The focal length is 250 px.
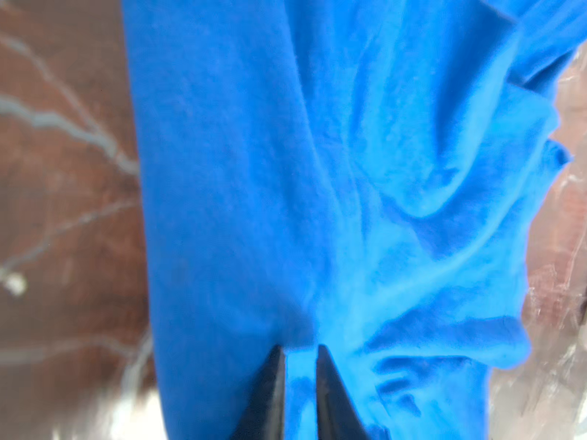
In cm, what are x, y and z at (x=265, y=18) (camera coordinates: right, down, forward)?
(-0.8, -5.6, 7.3)

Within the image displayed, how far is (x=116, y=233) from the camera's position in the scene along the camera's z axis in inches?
2.88

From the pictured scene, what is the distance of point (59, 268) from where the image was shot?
69 mm

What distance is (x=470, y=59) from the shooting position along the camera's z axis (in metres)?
0.094

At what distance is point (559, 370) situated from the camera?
324 millimetres

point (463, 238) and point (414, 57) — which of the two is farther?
point (463, 238)

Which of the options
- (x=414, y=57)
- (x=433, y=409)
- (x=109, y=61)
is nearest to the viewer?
(x=109, y=61)

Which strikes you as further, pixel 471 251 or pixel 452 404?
pixel 452 404

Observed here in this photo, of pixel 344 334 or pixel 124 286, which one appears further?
pixel 344 334

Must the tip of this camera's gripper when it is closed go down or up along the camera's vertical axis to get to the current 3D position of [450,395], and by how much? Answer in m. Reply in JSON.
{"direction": "down", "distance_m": 0.051}

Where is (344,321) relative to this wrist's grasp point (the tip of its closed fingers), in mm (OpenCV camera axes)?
(20, -10, 10)

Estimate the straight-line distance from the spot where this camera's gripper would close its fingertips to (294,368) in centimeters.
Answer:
0.6

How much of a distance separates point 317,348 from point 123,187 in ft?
0.282

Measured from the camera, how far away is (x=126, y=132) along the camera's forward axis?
70 millimetres

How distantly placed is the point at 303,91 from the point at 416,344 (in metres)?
0.125

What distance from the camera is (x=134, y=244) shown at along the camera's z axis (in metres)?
0.076

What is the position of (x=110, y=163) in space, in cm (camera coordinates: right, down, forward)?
(-5.0, -1.5, 7.0)

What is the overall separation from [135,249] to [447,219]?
5.00 inches

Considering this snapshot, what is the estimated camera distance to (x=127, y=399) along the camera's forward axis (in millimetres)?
83

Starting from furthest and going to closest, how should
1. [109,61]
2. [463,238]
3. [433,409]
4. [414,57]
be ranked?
[433,409] > [463,238] > [414,57] > [109,61]

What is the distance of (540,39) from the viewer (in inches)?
4.84

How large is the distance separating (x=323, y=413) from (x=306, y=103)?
0.280ft

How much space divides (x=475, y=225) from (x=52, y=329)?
163 millimetres

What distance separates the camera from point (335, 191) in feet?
0.300

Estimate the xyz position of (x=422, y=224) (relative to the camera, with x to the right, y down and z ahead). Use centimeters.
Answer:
(6.0, 0.2, 11.2)

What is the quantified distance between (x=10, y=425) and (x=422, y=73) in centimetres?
16.8

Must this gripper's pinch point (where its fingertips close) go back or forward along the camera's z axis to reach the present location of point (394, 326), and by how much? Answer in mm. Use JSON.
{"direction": "forward", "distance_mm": 29}
